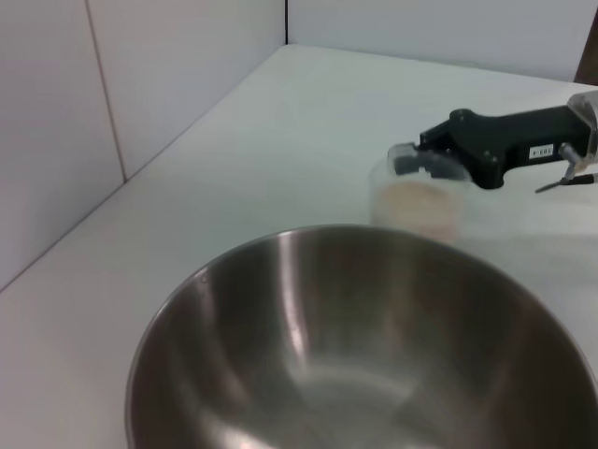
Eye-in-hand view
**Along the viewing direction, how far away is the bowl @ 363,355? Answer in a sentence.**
The distance from the camera to the bowl @ 363,355 is 38.7 centimetres.

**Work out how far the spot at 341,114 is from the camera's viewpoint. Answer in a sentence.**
Along the camera's viewing axis, the spot at 341,114 is 67.3 centimetres out.

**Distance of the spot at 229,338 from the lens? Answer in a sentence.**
From the viewpoint of this photo, the spot at 229,338 is 35.6 centimetres away.

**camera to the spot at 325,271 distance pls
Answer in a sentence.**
From the lens, the spot at 325,271 is about 38.7 centimetres away.

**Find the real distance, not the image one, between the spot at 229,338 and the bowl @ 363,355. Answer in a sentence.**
The direct distance between the spot at 229,338 and the bowl @ 363,355 works out to 9.5 centimetres.

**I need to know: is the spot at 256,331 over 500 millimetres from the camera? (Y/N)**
N.

